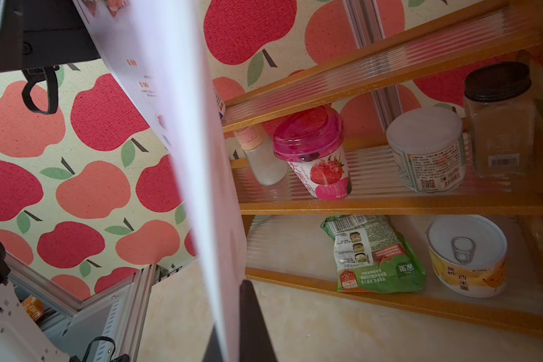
[INFO] real length of the white-lidded jar at pixel (425, 139): 9.1 cm.
[INFO] nearer to lens (the can at pixel (465, 239) / the spice bottle at pixel (270, 169)): The can.
[INFO] farther target (the spice jar at pixel (497, 86), the white-lidded jar at pixel (425, 139)): The white-lidded jar.
